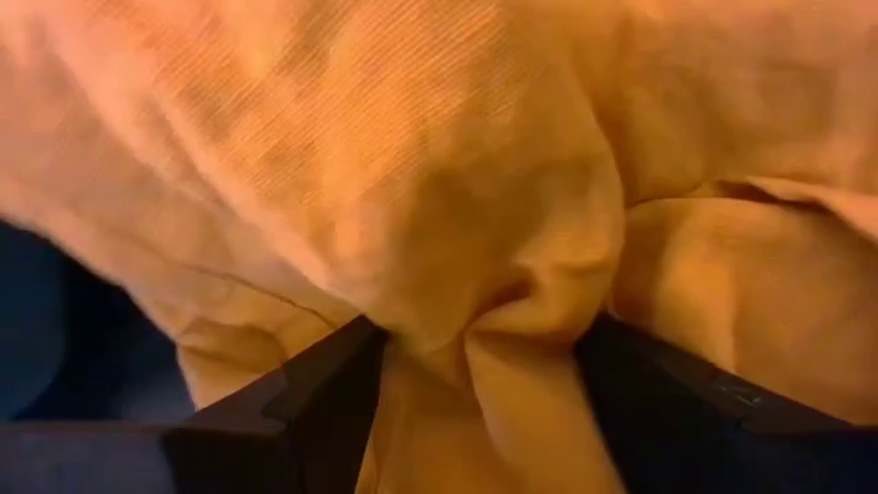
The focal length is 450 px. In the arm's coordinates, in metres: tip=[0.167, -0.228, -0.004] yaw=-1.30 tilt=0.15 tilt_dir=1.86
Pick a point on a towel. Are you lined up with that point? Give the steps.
Towel: at (479, 330)
Going straight down, the gripper lands at: (483, 329)
Gap right in the picture ≈ 0.000 m
Gap up in the picture ≈ 0.009 m
Picture right, in the arm's axes = (cos(yaw), sin(yaw)) = (cos(-1.30), sin(-1.30)) = (0.267, -0.964)
Picture up, in the arm's axes = (-sin(yaw), cos(yaw)) = (0.964, 0.267)
Move = gap right × picture right + gap up × picture up = 0.000 × (0.267, -0.964) + 0.009 × (0.964, 0.267) = (0.009, 0.002) m
Target = tip + move = (0.167, -0.228) + (0.009, 0.002) = (0.176, -0.226) m
Distance to move = √(0.009² + 0.002²) = 0.009 m
Lined up (within 0.02 m)? 0.009 < 0.02, so yes
